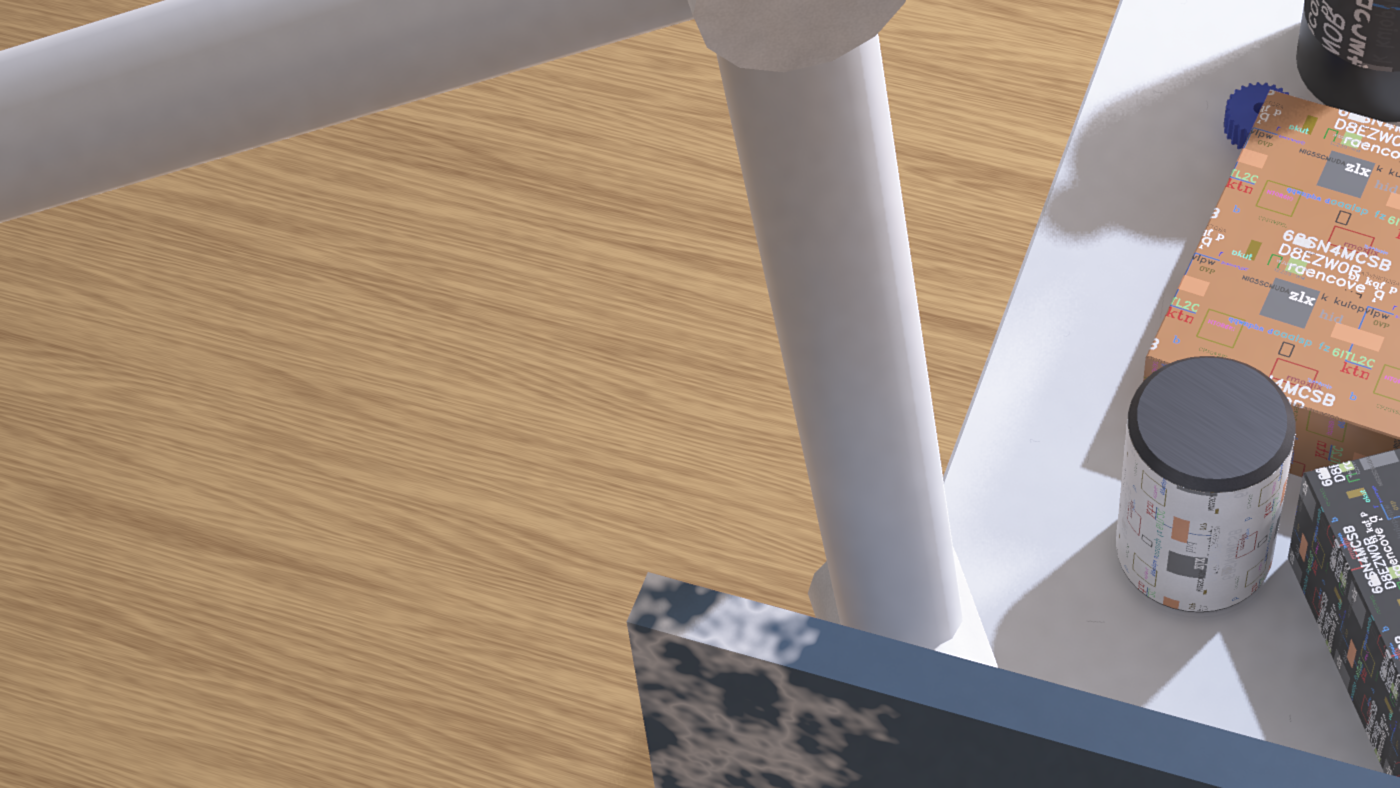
Let me know the depth of the can at [1203, 482]. Use m. A rough figure will do.
Answer:
1.2 m
Looking at this photo, what's the depth of the surface at [355, 268]? Use m. A rough figure will do.
Answer:
2.3 m
I'm trying to figure out if the surface at [923, 253] or the surface at [1234, 417] is closer to the camera. Which?
Answer:
the surface at [1234, 417]
Is the surface at [988, 213] in front of the surface at [1244, 193], as seen from the camera? (Y/N)
Answer:
N
The surface at [1271, 493] closer than 3 m to the lens? (Y/N)
Answer:
Y
What is the Euclidean distance between the surface at [988, 213] and the surface at [1271, 493]? Use m. A rough figure will do.
Answer:
1.1 m
